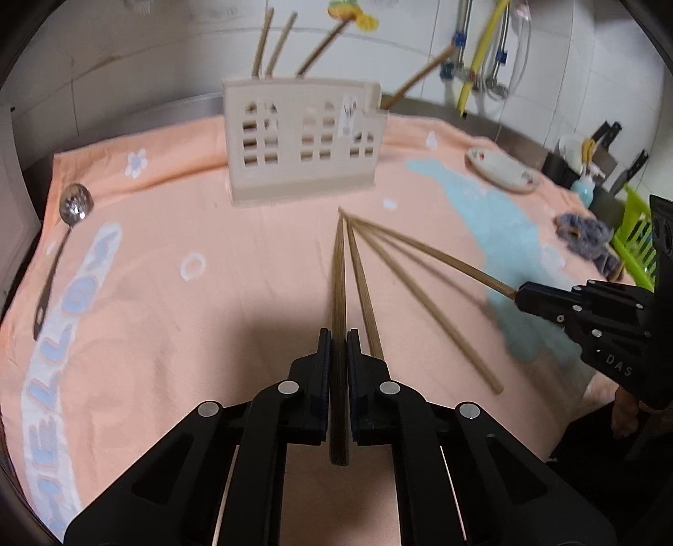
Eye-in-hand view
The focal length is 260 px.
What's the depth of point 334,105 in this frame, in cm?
The depth is 23.1cm.
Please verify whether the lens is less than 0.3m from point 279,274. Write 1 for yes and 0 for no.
1
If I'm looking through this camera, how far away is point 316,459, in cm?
Estimated at 11.5cm.
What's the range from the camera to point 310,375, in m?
It's 0.088m away.
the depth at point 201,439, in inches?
That's 2.0in.
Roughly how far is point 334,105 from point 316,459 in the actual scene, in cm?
Best guess: 30.0cm.
